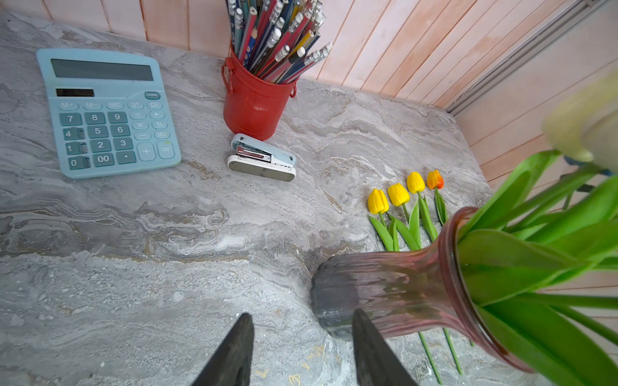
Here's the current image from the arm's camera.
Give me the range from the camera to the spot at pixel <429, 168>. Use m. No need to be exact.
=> 0.55
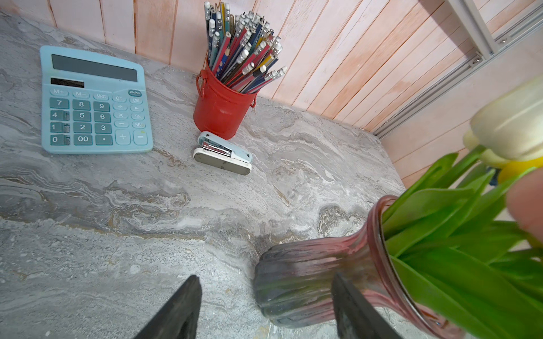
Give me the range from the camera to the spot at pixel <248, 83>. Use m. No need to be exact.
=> 0.27
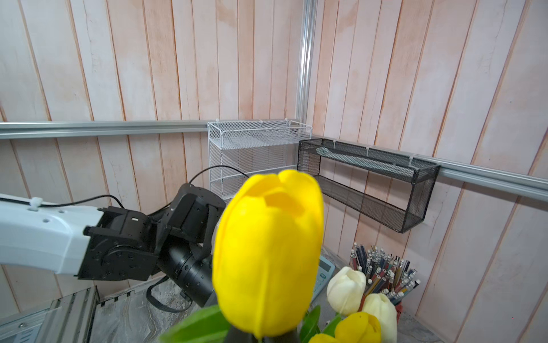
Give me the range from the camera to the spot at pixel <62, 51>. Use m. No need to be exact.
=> 0.42
